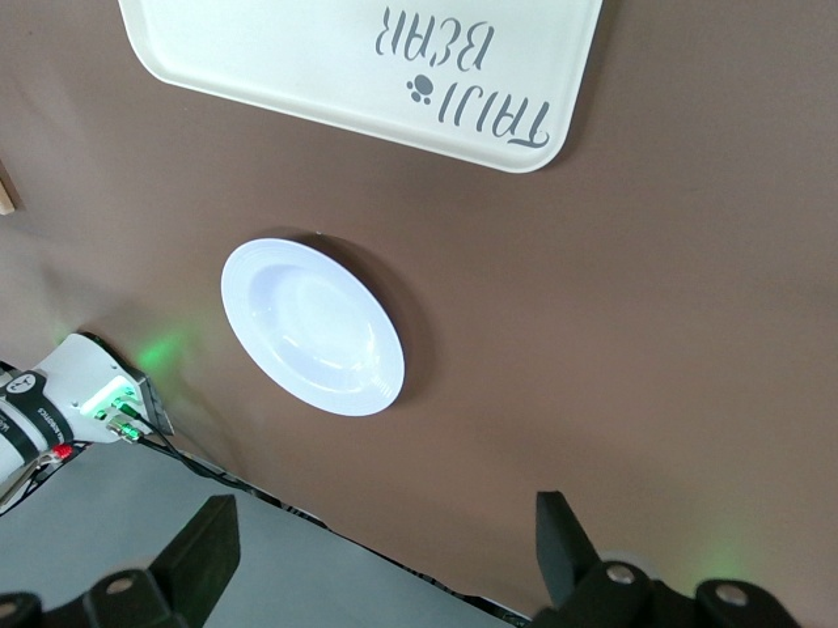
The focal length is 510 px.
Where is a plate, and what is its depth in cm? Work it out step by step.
Location: (309, 323)
Edges: (236, 250), (389, 404)
Apparent span = sqrt((389 - 236)^2 + (404 - 250)^2) = 217 px
Physical span ≈ 21.6 cm
Distance = focal length * physical span / apparent span = 510 * 21.6 / 217 = 50.8 cm
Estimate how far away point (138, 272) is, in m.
0.664
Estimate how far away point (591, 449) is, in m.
0.482
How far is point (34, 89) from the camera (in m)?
0.545
